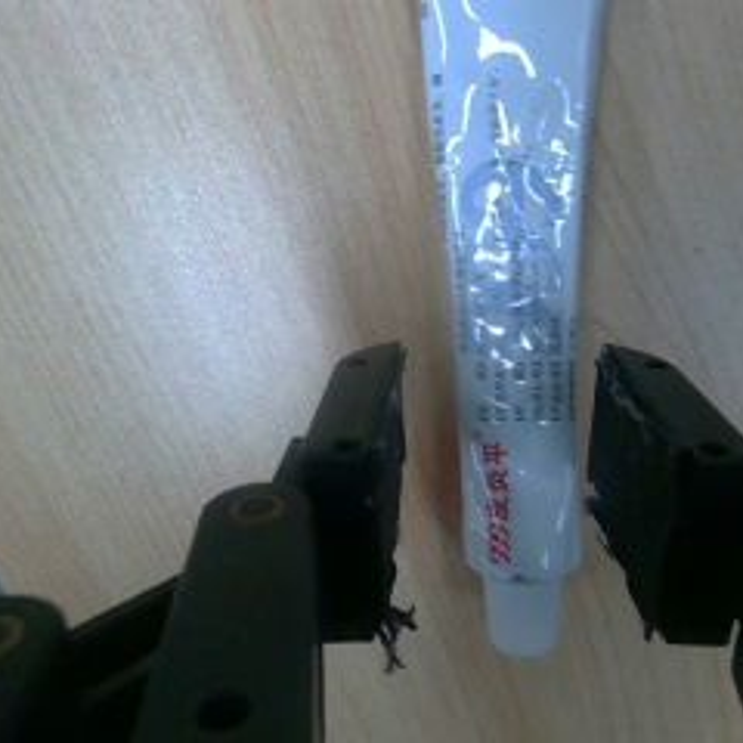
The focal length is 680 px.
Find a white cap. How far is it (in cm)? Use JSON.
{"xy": [521, 602], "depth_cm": 12.1}
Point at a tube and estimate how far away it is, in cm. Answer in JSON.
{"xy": [509, 47], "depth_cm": 10.3}
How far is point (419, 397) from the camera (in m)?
0.13
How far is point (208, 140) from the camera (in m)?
0.11
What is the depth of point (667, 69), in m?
0.11
